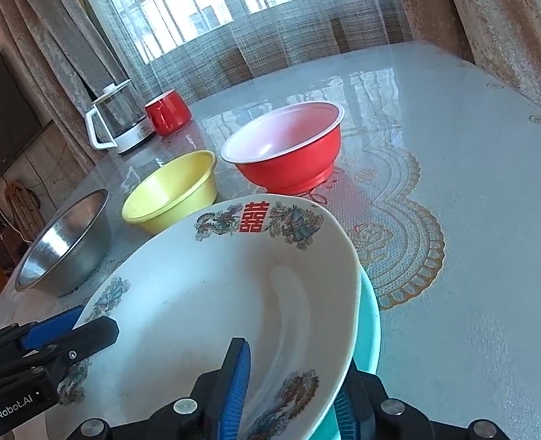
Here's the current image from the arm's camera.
1. The teal plate at pixel (366, 341) — depth? Reply in plain English.
Its depth is about 13.5 cm.
2. Quick one: depth of point (97, 33)? Reply in plain English.
I'd say 91.6 cm.
3. Is point (413, 48) in excess of 100 cm from the lens? Return a boolean.
false
4. Determine whether point (99, 219) is positioned at a distance of less than 21 cm from the camera. Return a boolean.
false
